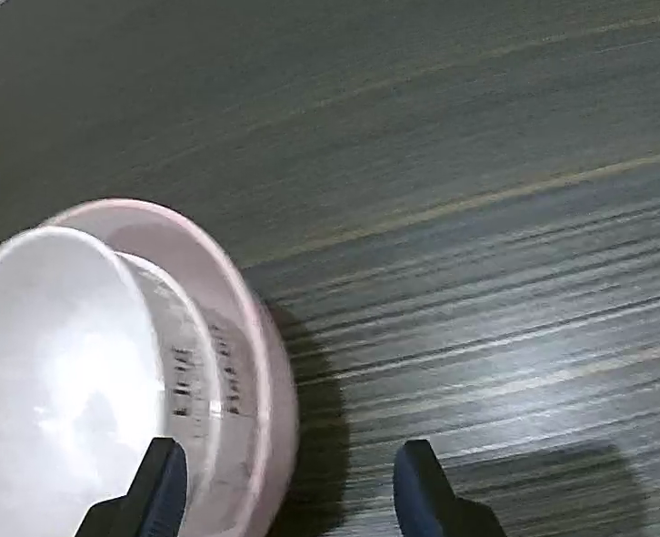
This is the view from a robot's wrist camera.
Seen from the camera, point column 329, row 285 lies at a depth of 0.232 m.
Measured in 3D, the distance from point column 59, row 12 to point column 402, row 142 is 0.327 m.
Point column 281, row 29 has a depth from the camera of 0.285 m.
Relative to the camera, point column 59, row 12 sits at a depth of 0.386 m.
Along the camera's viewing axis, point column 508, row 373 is 0.197 m out.
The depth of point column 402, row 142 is 0.239 m.
